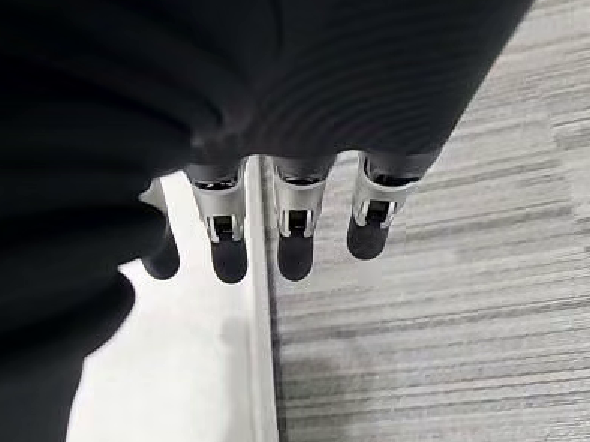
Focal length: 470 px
**Question:** How far does the camera sit from the surface at (x=228, y=30)?
1: 3.9 cm 2: 5.8 cm 3: 2.6 cm
**Answer:** 2

**Question:** How far does the camera sit from the surface at (x=294, y=143)?
1: 18.1 cm 2: 9.6 cm 3: 5.1 cm
**Answer:** 2

**Question:** How far does the camera sit from the surface at (x=331, y=27)?
1: 15.6 cm 2: 4.2 cm 3: 10.1 cm 4: 6.5 cm
**Answer:** 4

**Question:** How far does the camera sit from the surface at (x=451, y=38)?
1: 13.5 cm 2: 3.6 cm 3: 7.0 cm
**Answer:** 3

**Question:** How far does the camera sit from the surface at (x=140, y=48)?
1: 2.7 cm 2: 5.2 cm 3: 10.2 cm
**Answer:** 2

**Question:** How far does the camera sit from the surface at (x=92, y=131)?
1: 5.4 cm 2: 11.0 cm 3: 22.8 cm 4: 46.9 cm
**Answer:** 1

